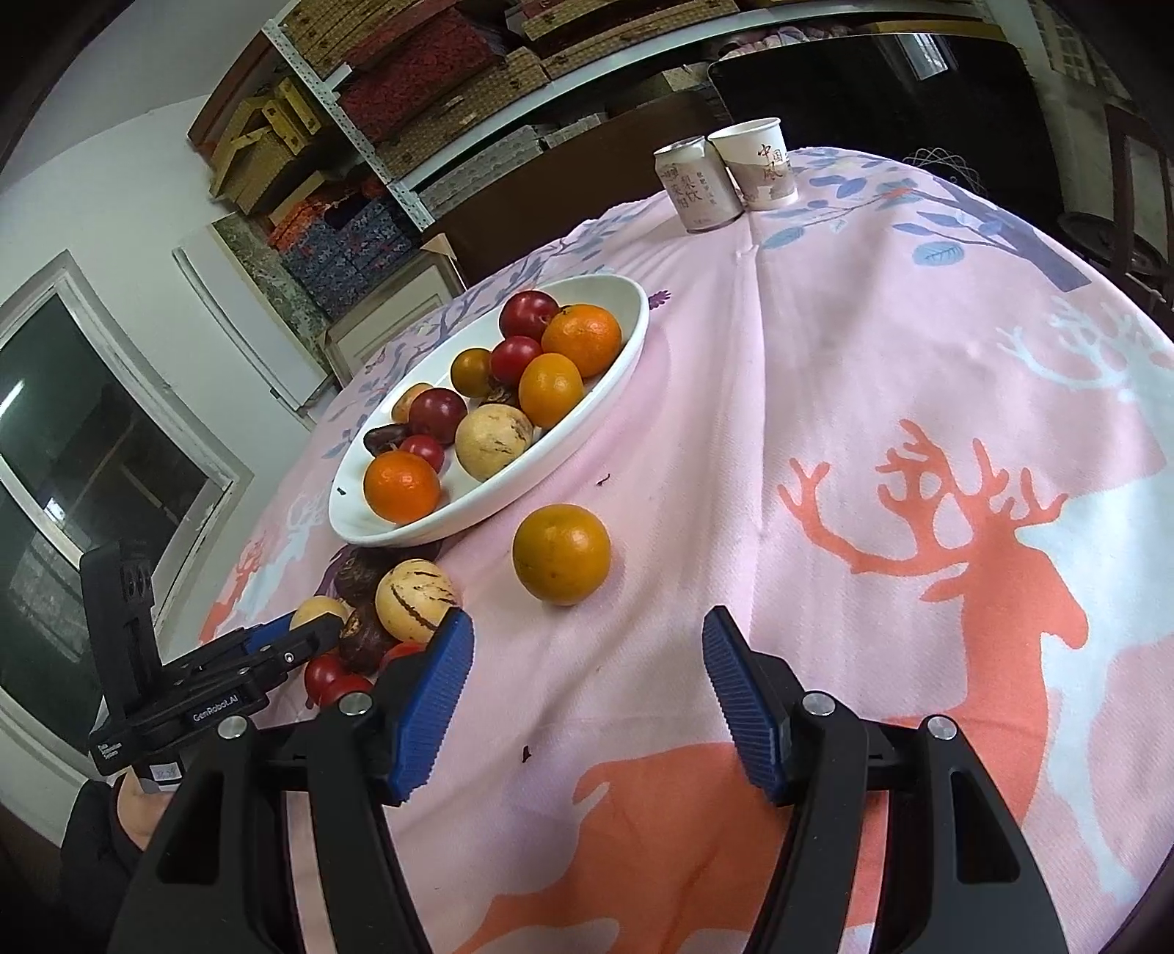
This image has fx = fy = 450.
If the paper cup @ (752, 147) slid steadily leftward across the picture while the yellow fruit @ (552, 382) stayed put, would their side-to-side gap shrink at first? yes
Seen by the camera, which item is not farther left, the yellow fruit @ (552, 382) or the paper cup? the paper cup
